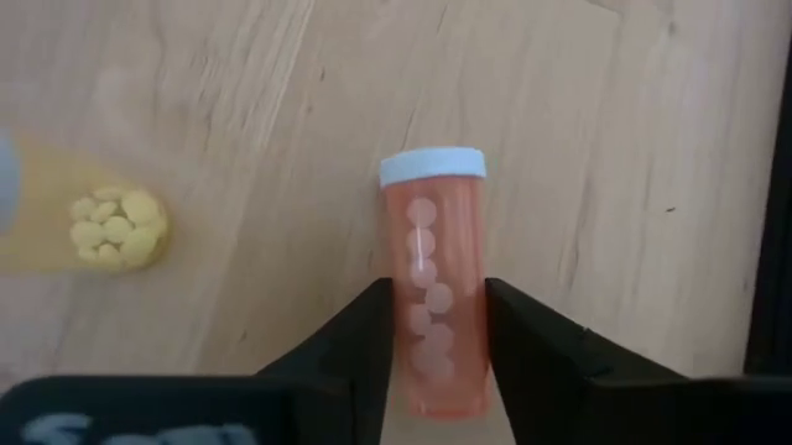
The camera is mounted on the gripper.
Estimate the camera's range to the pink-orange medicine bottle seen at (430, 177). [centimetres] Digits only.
9.7
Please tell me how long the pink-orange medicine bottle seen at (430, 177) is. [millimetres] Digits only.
65
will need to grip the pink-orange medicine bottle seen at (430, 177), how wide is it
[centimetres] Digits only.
2.2
